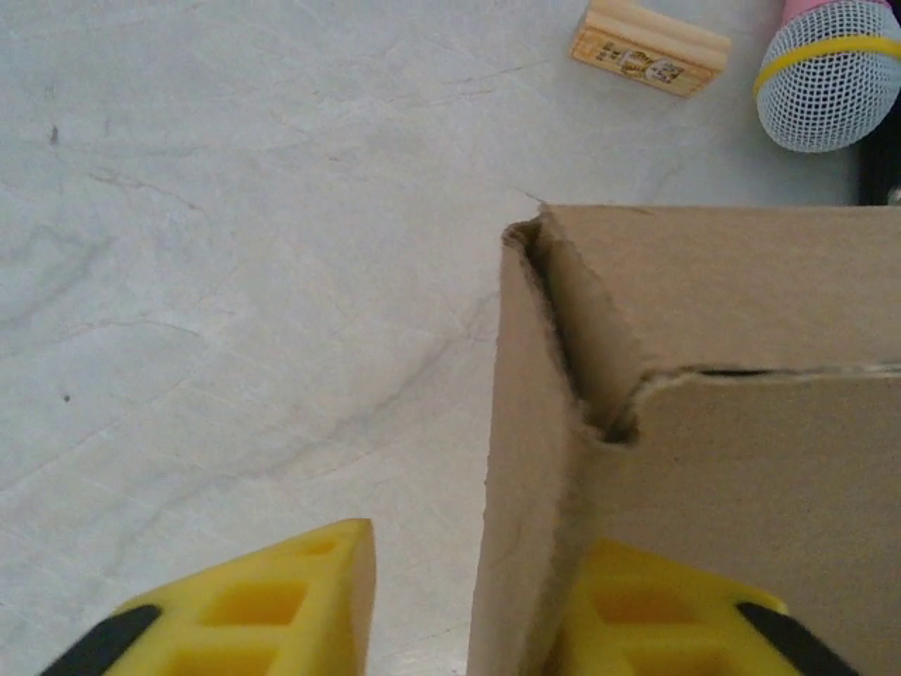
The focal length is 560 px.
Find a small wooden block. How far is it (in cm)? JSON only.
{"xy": [651, 45], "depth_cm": 22.0}
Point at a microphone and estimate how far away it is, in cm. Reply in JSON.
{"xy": [831, 78], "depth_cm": 20.8}
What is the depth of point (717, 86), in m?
0.250
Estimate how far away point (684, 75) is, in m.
0.232
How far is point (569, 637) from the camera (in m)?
0.059
